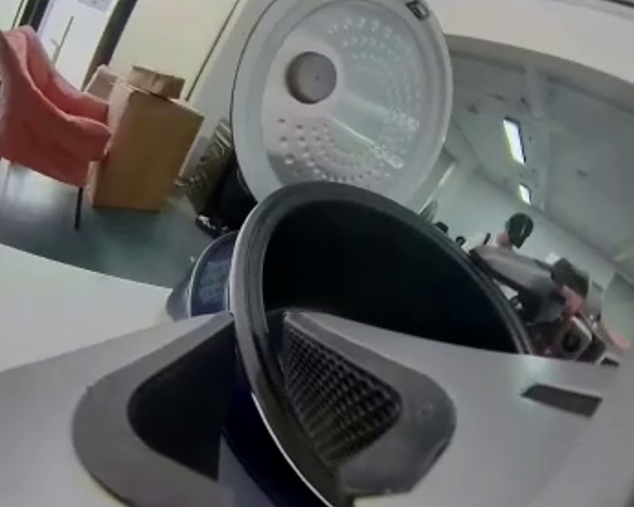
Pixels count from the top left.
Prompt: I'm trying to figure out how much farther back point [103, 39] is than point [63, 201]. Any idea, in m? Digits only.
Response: 0.3

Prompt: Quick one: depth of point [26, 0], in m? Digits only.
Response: 0.9

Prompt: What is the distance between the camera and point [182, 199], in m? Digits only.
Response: 2.2

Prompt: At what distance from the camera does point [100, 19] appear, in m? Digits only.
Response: 1.4

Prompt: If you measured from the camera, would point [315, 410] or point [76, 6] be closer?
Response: point [315, 410]

